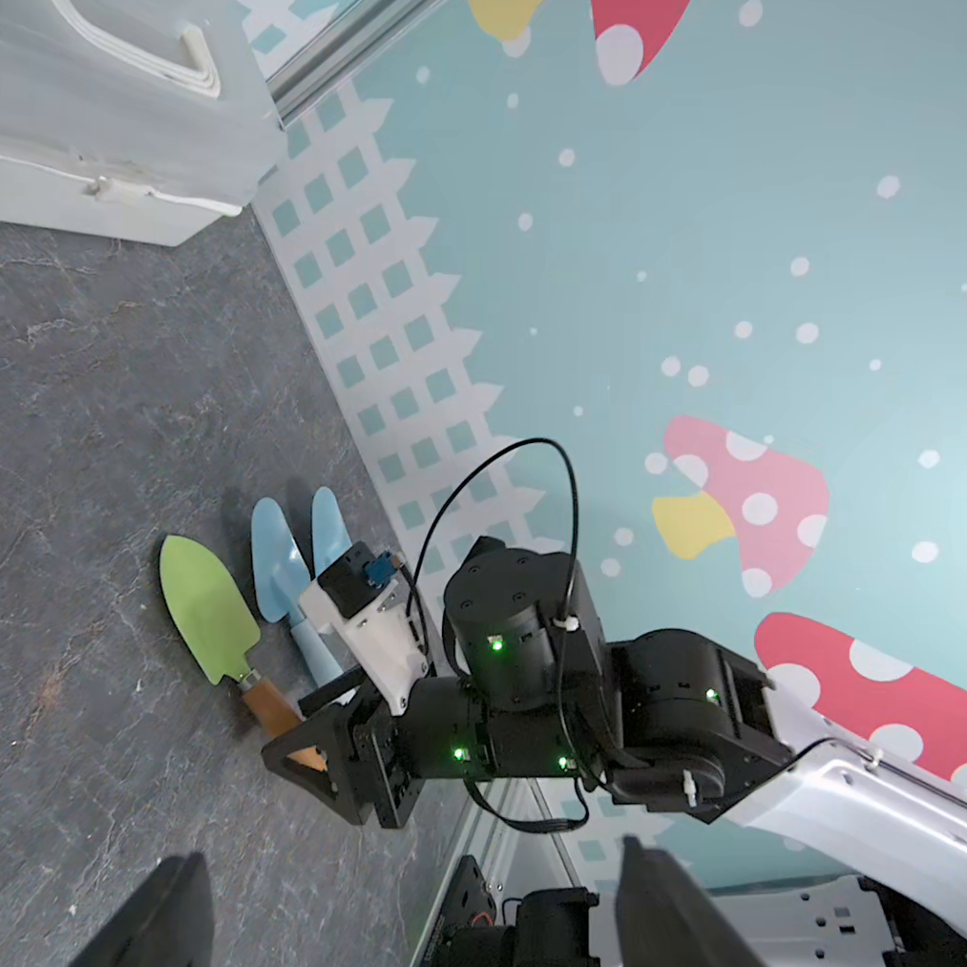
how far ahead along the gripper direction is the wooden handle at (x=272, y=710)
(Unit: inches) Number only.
11.4
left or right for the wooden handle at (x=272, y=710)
left
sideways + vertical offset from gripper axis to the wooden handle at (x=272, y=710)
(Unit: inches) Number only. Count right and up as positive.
(-3.7, -8.7)
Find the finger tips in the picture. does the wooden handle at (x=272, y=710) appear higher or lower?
higher
